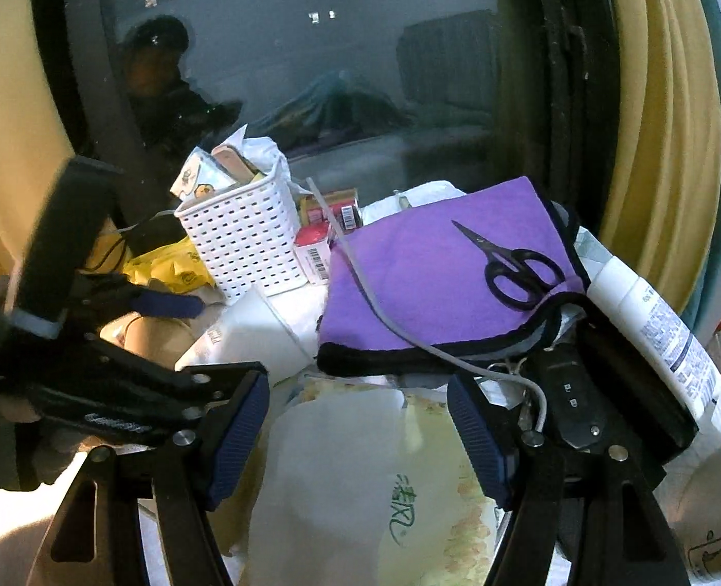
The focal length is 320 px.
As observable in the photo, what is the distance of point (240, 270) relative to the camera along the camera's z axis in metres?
0.288

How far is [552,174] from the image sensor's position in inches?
24.26

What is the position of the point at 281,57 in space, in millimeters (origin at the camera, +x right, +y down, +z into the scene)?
(-109, -327, 339)

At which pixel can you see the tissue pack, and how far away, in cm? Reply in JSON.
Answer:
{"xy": [388, 509], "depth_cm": 9.7}

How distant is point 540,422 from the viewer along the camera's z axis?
0.399 ft

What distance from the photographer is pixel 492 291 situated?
207 millimetres

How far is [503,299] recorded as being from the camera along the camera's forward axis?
0.656 ft

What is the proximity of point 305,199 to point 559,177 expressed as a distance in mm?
630

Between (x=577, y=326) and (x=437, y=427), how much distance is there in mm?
116

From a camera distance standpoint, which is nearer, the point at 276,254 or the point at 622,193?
the point at 276,254

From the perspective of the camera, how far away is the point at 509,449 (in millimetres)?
68

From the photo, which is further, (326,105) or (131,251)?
(326,105)

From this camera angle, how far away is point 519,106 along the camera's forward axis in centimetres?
59.2

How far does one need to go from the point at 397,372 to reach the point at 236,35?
44.4 centimetres

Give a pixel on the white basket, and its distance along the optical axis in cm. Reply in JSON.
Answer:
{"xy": [247, 242], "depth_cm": 27.1}

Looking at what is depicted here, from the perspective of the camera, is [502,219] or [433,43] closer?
[502,219]

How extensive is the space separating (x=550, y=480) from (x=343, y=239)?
0.242 m

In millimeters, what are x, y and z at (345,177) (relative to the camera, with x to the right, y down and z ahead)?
(-24, -191, 496)

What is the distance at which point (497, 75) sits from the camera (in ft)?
1.761
